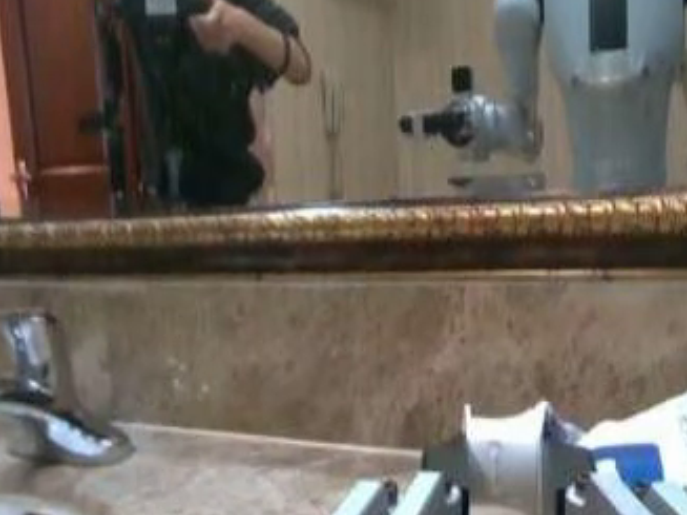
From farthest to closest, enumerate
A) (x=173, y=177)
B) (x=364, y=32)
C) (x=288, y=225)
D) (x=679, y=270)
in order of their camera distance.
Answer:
(x=364, y=32) → (x=173, y=177) → (x=288, y=225) → (x=679, y=270)

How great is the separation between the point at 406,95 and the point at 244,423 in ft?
7.829

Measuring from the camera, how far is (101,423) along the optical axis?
2.512 feet

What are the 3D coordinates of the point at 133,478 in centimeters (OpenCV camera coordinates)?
(-19.5, 15.8, 70.0)

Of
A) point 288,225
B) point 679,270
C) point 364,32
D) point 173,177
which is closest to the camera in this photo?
point 679,270

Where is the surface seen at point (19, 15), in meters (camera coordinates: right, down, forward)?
(-1.147, -0.658, 2.716)

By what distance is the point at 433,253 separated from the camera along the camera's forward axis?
613 mm

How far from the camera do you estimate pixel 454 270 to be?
24.09 inches

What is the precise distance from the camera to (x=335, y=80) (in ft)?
9.186

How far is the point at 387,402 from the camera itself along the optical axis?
657 millimetres

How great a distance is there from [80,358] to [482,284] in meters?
0.494

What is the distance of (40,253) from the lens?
859 millimetres

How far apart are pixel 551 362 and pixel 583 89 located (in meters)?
0.866

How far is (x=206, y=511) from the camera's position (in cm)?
60.9

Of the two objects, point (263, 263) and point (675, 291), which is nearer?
point (675, 291)

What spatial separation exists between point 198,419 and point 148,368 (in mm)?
75

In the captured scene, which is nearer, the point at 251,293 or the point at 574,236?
the point at 574,236

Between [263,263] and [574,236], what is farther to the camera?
[263,263]

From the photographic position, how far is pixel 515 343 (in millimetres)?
588

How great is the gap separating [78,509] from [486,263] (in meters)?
0.418

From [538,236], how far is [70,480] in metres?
0.487

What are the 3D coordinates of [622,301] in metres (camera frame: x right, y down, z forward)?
(0.231, 0.028, 0.537)

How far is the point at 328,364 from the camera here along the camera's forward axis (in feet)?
2.251
